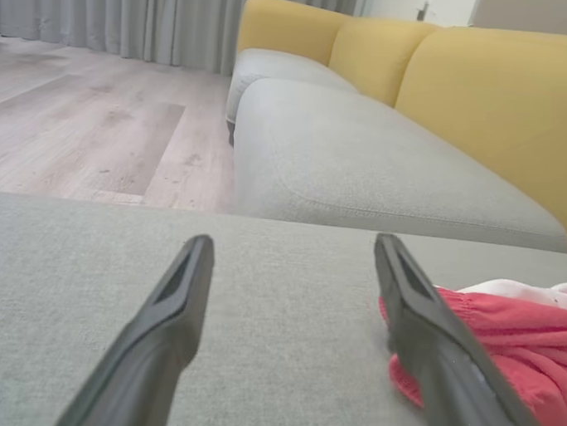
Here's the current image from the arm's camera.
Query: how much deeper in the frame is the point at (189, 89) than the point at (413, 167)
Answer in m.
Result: 1.9 m
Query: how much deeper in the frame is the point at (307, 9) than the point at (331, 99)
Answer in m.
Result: 1.4 m
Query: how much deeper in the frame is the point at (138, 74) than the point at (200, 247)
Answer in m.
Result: 2.7 m
